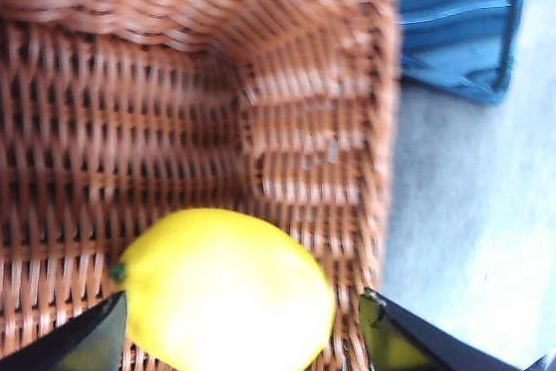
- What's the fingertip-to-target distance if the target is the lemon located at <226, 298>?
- 0.6 centimetres
